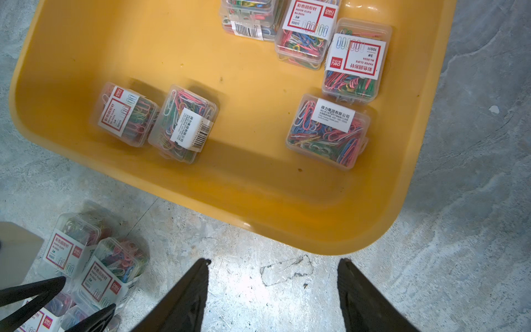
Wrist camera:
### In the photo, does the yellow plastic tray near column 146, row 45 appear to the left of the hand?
yep

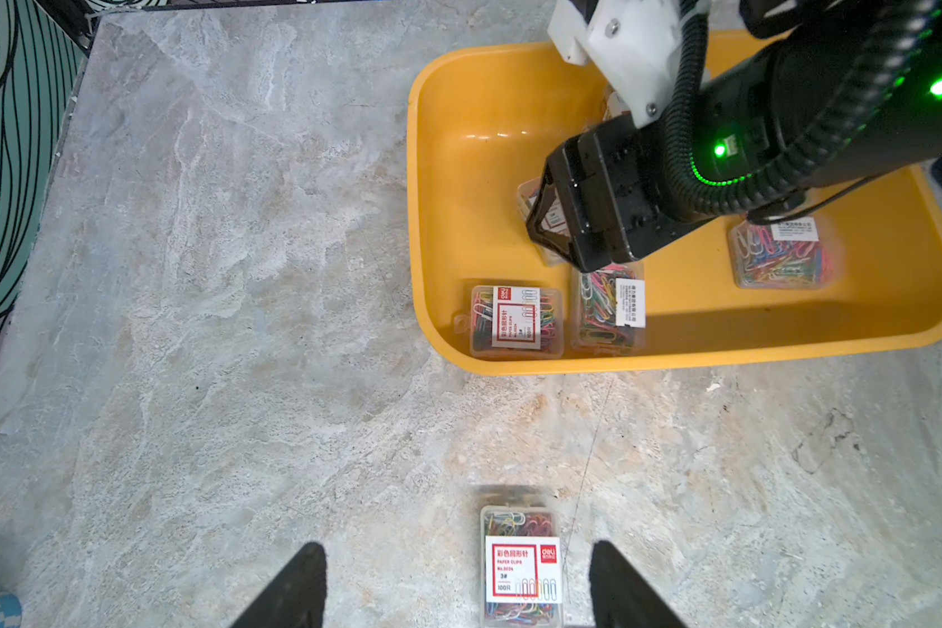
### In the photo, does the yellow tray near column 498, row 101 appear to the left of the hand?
nope

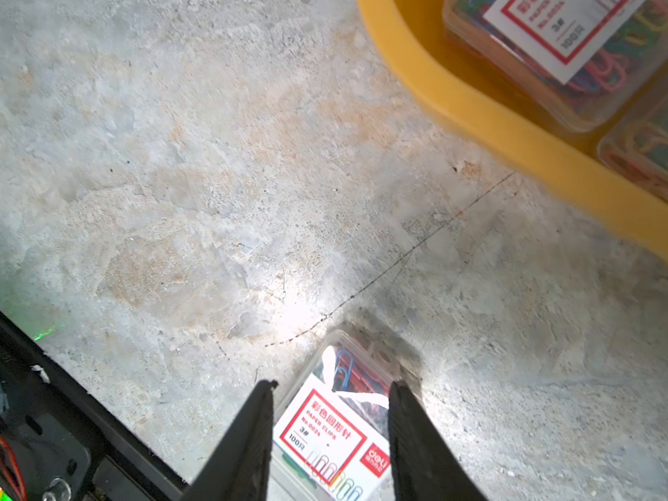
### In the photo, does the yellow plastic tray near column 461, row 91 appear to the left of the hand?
nope

